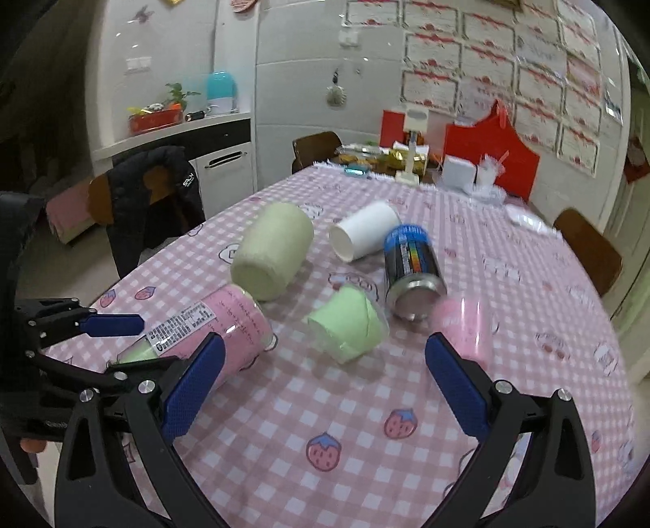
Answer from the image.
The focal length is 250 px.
Has the table at 366,406 got more than 290 millimeters of space between it and the camera? Write 1 for yes and 0 for no. If something is missing from the image, reply null.
Answer:
0
the depth at the small green cup at 349,325 in millimetres? If something is missing from the image, reply null.
Answer:
195 millimeters
Depth estimate for the blue can, please. Answer in millimetres. If something is missing from the image, reply null.
Answer:
239 millimeters
